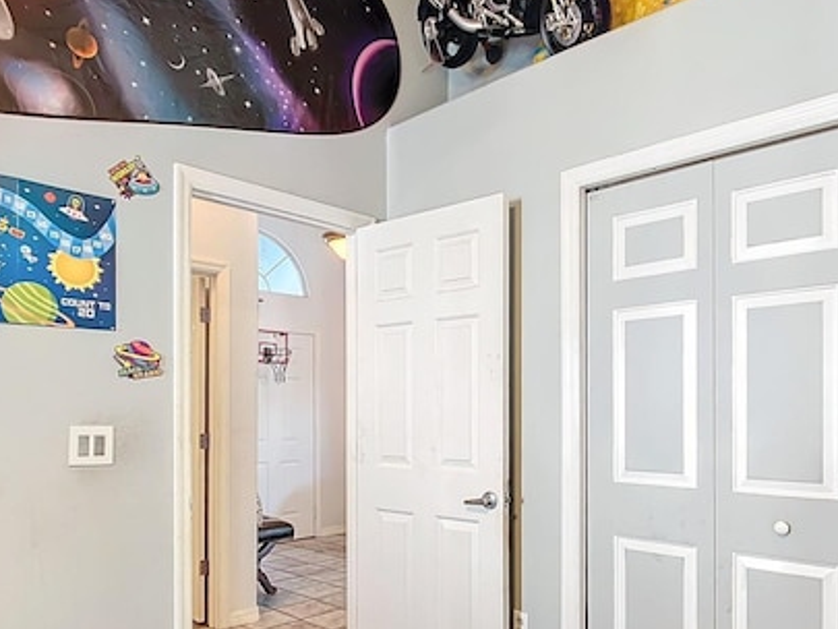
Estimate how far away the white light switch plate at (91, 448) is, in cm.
214.1
